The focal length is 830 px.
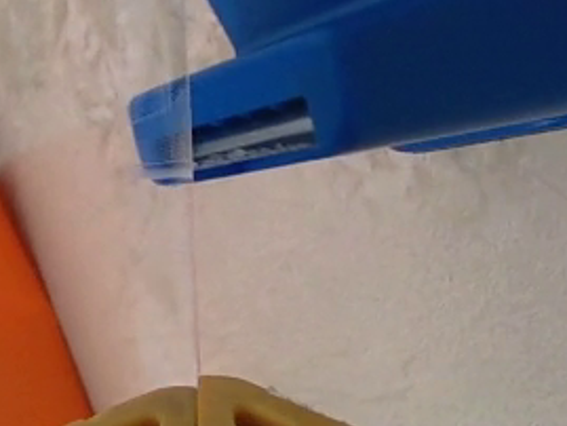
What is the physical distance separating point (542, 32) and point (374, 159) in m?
0.080

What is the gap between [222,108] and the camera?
3.87 inches

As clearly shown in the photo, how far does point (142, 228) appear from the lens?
10.08 inches

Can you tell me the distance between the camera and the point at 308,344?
0.208 meters

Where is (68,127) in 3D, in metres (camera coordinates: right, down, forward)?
(-0.074, -0.029, 0.280)

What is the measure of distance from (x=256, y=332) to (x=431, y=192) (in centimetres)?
7.7

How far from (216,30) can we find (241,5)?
0.273 ft

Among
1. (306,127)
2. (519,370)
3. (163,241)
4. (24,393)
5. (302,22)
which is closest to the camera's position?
(306,127)

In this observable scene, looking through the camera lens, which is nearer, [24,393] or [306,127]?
[306,127]

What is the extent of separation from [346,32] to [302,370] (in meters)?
0.142

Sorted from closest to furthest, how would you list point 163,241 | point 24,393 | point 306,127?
point 306,127, point 163,241, point 24,393

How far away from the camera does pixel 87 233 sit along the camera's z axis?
0.287m

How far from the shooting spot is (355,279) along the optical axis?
19.0cm

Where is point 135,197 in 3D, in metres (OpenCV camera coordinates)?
(-0.046, -0.005, 0.255)

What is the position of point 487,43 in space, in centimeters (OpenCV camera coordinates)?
(2.2, -1.9, 9.2)

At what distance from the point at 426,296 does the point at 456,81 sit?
0.091 meters

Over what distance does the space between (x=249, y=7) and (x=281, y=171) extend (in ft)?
0.263

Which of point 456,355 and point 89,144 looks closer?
point 456,355

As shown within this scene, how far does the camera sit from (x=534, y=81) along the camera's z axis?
96 mm

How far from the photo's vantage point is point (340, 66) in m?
0.083

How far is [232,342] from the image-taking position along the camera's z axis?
23.4 cm

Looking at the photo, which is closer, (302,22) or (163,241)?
(302,22)

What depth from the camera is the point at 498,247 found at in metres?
0.158
